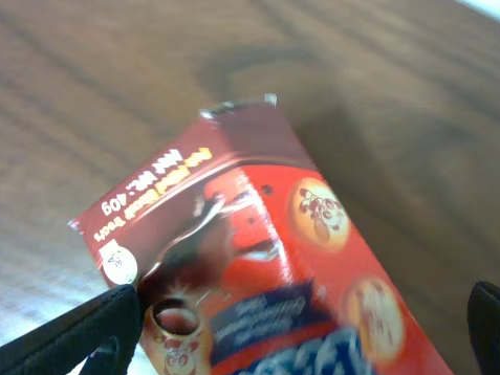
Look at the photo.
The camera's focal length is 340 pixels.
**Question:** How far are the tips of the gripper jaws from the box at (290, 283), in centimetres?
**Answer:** About 1.7 cm

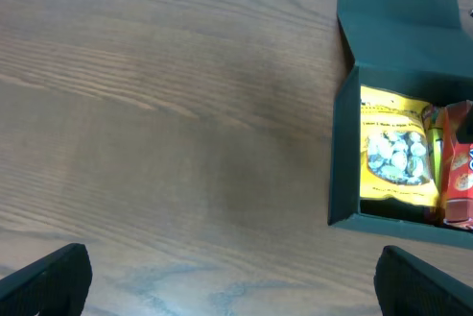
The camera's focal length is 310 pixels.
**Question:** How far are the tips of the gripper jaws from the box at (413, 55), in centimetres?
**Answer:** About 42.0 cm

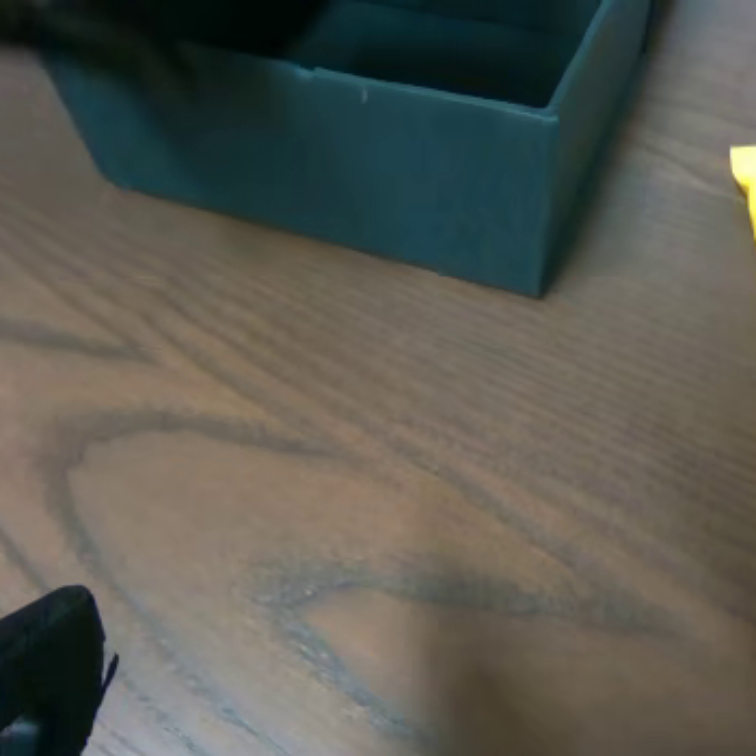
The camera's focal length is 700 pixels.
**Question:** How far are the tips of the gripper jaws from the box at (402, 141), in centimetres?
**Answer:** About 16.0 cm

